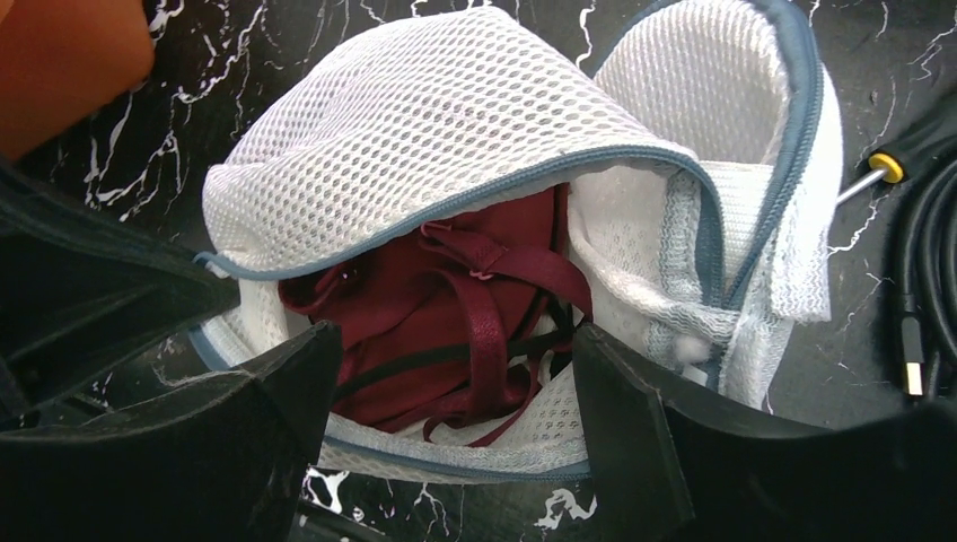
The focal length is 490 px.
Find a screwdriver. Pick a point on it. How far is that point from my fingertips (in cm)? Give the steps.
Where the fingertips would meet: at (453, 334), depth ≈ 14.9 cm
Screwdriver: at (902, 158), depth ≈ 19.1 cm
Forward = object depth − fingertip depth = 19.1 − 14.9 = 4.2 cm
Right of the fingertips ≈ 17.5 cm
Down from the fingertips ≈ -6.4 cm
Straight-line distance = √(forward² + right² + down²) = √(4.2² + 17.5² + (-6.4)²) = 19.1 cm
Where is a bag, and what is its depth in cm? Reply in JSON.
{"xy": [444, 119], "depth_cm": 13.3}
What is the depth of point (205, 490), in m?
0.075
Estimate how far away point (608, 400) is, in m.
0.108
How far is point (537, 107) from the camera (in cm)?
12.4
